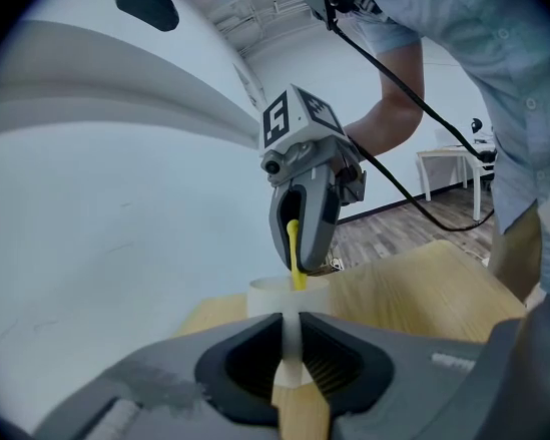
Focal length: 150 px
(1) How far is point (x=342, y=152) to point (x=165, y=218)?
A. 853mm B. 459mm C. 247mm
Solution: B.
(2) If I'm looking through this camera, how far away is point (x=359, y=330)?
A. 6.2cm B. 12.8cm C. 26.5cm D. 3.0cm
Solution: A.
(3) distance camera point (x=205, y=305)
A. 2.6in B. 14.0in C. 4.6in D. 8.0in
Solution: B.
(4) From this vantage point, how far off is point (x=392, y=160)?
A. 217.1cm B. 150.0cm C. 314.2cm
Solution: A.
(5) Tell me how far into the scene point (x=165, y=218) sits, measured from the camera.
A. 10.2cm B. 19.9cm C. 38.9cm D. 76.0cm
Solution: C.
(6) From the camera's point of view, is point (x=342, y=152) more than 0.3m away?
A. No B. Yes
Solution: A.
